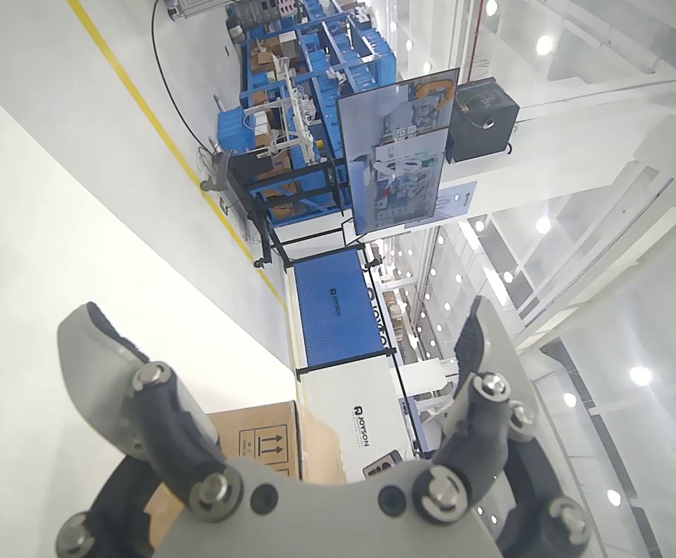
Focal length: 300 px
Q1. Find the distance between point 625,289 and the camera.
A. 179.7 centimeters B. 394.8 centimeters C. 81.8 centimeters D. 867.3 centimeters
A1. B

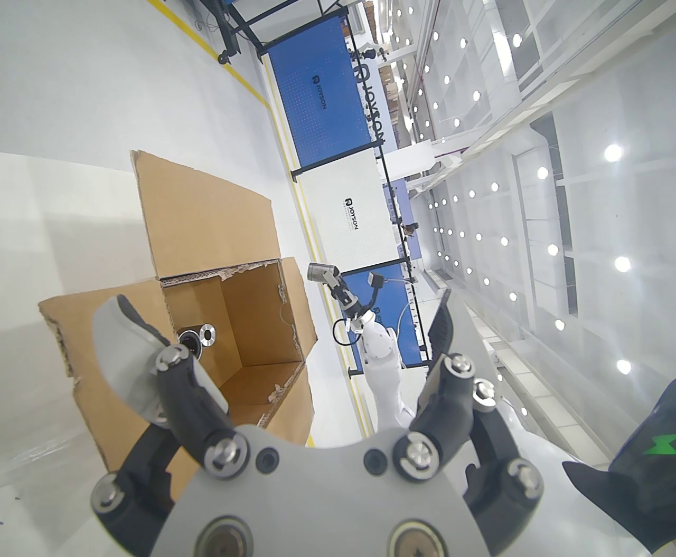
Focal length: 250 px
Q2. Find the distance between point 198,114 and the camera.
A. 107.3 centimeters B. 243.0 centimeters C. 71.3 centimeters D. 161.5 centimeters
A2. D

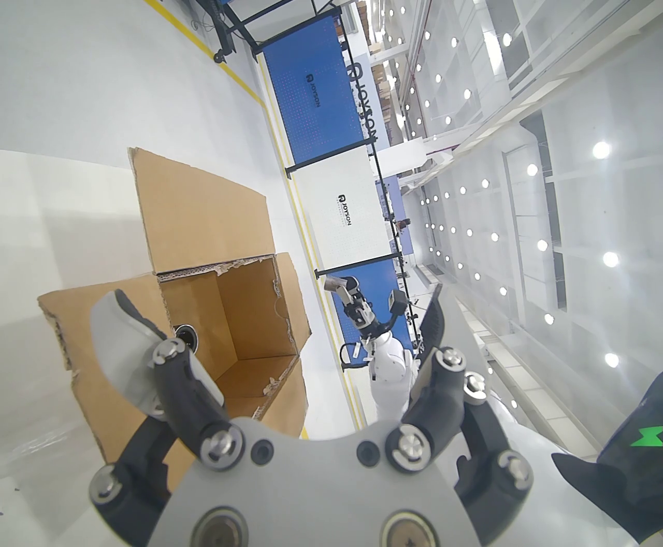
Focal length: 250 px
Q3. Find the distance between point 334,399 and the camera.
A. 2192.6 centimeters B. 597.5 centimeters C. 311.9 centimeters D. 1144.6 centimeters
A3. C

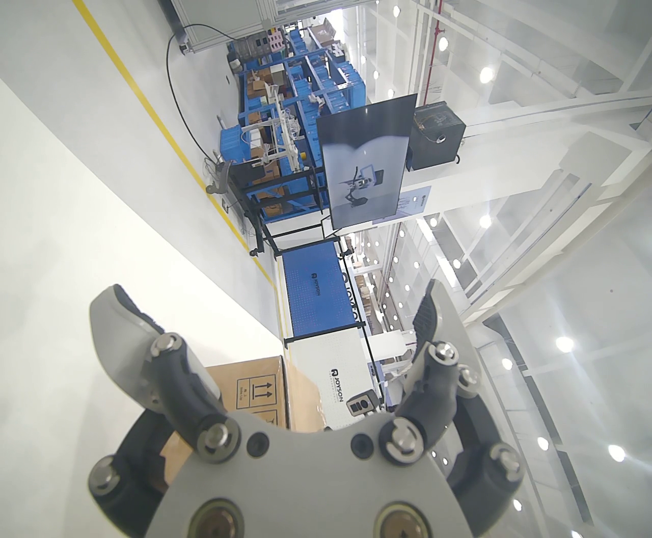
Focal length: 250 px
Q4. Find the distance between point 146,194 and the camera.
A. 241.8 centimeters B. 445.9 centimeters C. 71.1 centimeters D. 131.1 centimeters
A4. D

